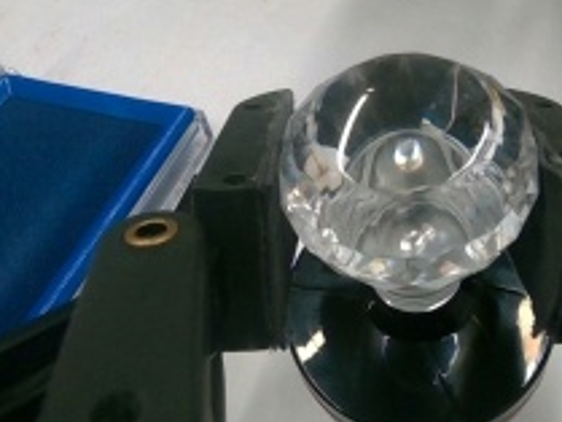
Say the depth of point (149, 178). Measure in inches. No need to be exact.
That's 7 in.

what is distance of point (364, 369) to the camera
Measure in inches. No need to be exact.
That's 4 in.

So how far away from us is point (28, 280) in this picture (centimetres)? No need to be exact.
It's 17 cm away.

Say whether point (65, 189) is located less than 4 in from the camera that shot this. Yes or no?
No

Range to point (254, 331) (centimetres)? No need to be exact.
It's 9 cm away.

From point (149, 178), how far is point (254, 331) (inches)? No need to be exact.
It's about 4 in.

